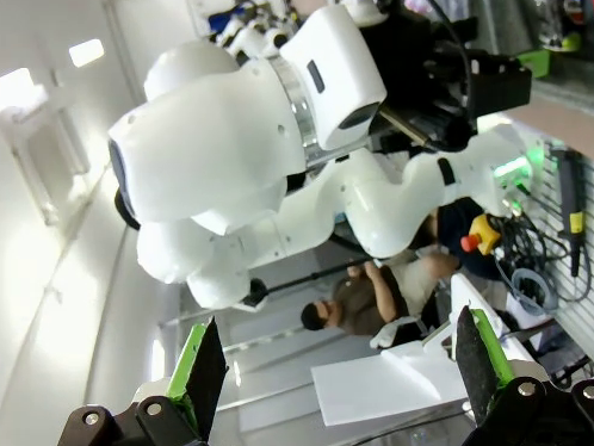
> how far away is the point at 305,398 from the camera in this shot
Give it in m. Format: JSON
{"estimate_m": 3.250}
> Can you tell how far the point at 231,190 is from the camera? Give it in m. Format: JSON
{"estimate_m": 0.283}
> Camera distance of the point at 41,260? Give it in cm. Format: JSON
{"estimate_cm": 213.8}
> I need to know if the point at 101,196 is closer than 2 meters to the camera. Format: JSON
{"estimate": false}
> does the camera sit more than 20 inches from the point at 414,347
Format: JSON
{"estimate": true}
